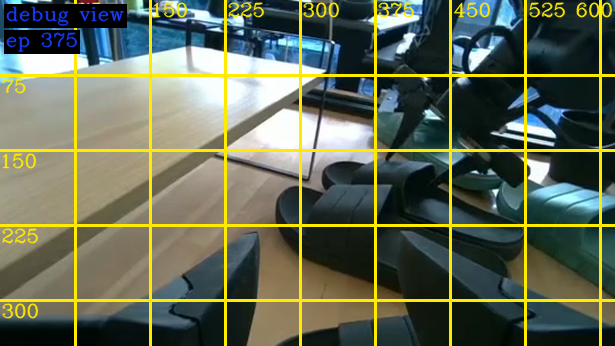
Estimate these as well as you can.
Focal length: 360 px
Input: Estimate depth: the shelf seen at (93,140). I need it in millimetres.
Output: ~211 mm.
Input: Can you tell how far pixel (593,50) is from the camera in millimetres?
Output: ~309 mm.
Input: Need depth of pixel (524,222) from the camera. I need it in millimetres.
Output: ~434 mm.
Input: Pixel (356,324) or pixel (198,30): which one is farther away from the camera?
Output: Pixel (198,30).
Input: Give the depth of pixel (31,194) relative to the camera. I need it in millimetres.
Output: ~158 mm.
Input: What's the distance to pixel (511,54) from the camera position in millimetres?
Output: ~380 mm.
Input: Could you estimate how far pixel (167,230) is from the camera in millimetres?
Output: ~374 mm.
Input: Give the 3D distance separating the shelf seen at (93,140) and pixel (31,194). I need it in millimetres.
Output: ~61 mm.
